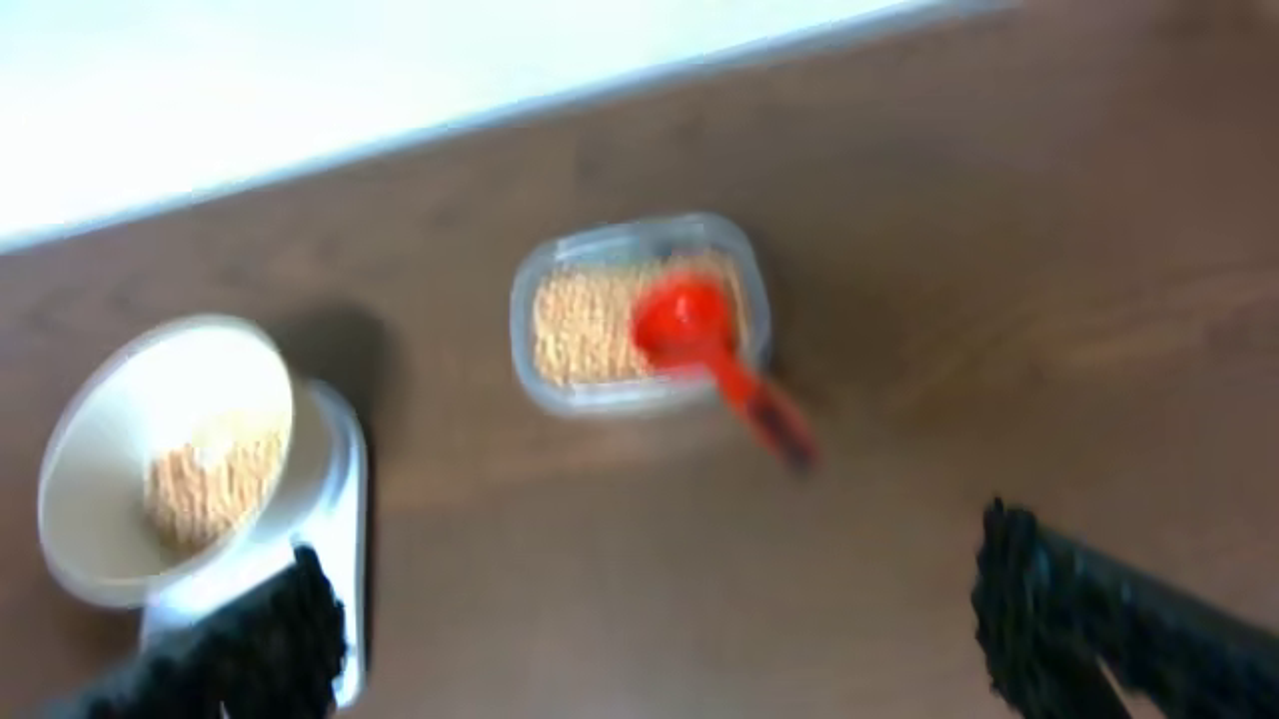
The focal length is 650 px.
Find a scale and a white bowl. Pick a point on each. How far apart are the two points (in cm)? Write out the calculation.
Scale: at (330, 530), depth: about 43.2 cm
White bowl: at (202, 368), depth: about 44.2 cm
Gap in the image plane: about 14.3 cm
Depth gap = 44.2 - 43.2 = 1.0 cm
Total distance = sqrt(gap in the image plane^2 + depth gap^2) = sqrt(14.3^2 + 1.0^2) = 14.3 cm
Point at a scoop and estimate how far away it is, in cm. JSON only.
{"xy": [682, 316], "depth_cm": 42.1}
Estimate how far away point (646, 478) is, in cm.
43.6
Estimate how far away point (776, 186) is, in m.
0.517
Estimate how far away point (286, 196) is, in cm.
60.2
